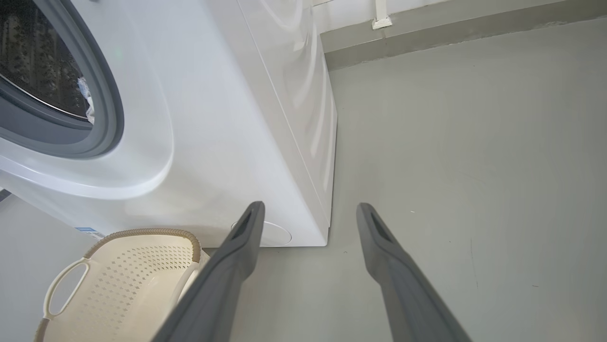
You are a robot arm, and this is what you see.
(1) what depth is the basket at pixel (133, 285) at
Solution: ~48.4 cm
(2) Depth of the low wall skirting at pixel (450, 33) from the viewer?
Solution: ~71.2 cm
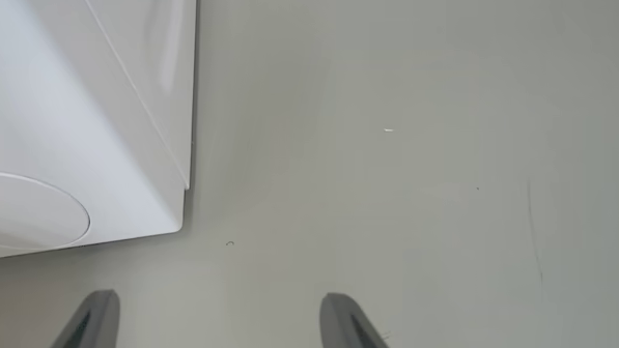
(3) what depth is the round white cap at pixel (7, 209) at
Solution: ~30.0 cm
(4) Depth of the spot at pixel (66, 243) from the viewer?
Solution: ~34.6 cm
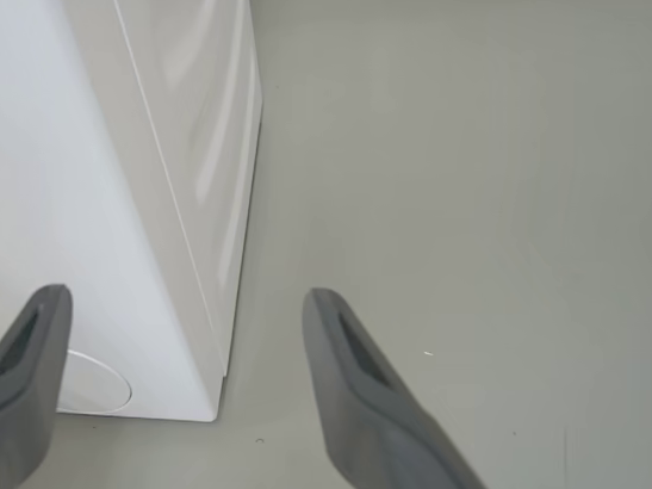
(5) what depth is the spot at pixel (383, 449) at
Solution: ~7.9 cm
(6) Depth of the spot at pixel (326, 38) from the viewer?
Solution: ~76.3 cm
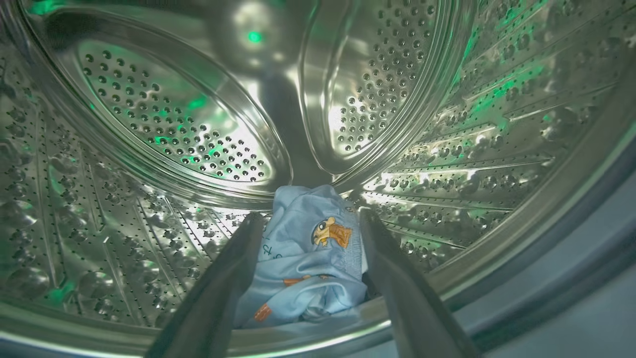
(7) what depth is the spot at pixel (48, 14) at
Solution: ~22.2 cm
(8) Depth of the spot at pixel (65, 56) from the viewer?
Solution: ~25.1 cm
